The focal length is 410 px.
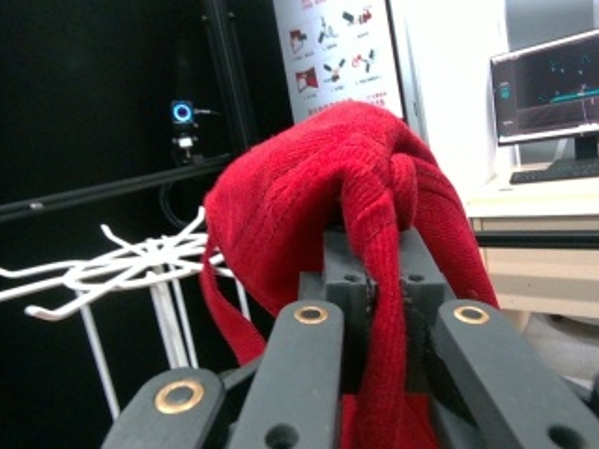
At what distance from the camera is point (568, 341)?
156.3cm

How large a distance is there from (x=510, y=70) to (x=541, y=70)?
10.6cm

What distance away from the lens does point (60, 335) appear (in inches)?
45.79

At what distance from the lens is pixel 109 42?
125.3 centimetres

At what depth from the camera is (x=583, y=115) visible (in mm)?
1306

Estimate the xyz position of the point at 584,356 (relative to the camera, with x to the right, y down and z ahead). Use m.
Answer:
(1.085, 0.503, 1.459)

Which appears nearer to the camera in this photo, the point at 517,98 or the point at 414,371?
the point at 414,371

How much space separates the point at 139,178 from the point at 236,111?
1.386ft

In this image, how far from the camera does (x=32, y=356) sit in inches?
44.04

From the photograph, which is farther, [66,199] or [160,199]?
[160,199]

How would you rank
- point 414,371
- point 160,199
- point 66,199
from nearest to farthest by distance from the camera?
1. point 414,371
2. point 66,199
3. point 160,199

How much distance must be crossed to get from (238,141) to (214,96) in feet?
0.594

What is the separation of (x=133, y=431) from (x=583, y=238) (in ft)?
3.440

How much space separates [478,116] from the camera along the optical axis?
4.623ft

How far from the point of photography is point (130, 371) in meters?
1.309

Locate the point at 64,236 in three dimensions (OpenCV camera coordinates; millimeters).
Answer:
(-641, 33, 1161)

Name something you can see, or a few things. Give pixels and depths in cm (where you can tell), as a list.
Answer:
- cap (309,197)
- monitor (588,79): 126.9 cm

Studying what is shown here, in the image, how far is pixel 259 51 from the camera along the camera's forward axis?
1565mm
